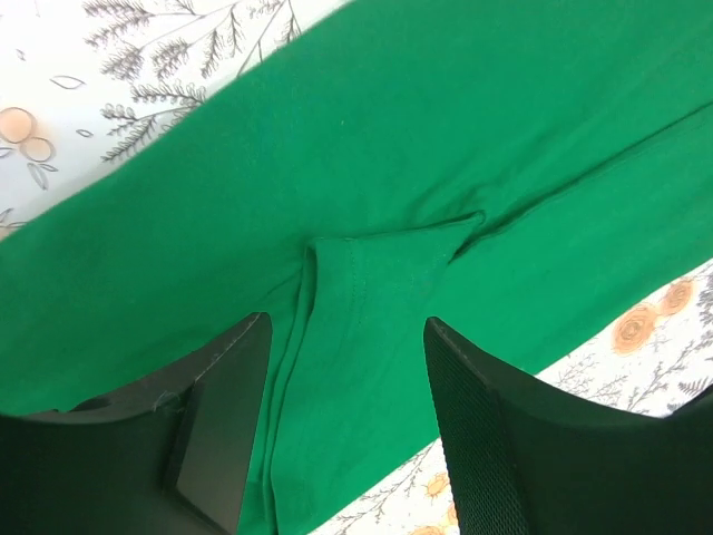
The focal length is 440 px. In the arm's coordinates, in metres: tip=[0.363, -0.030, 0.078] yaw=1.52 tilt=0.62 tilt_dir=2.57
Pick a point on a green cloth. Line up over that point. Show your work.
Green cloth: at (488, 166)
Going straight down, the gripper lands at: (304, 271)
Error right in the image ≈ 0.095 m
Error up in the image ≈ 0.043 m
Image right, in the arm's axes = (cos(yaw), sin(yaw)) = (cos(1.52), sin(1.52)) = (0.051, 0.999)
Image up, in the arm's axes = (-sin(yaw), cos(yaw)) = (-0.999, 0.051)
Move = error right * image right + error up * image up = 0.095 * (0.051, 0.999) + 0.043 * (-0.999, 0.051) = (-0.038, 0.097) m
Goal = tip + move = (0.363, -0.030) + (-0.038, 0.097) = (0.325, 0.067) m
Distance to move = sqrt((-0.038)^2 + 0.097^2) = 0.104 m
Lined up before the move (within 0.02 m)? 0.104 >= 0.02, so no
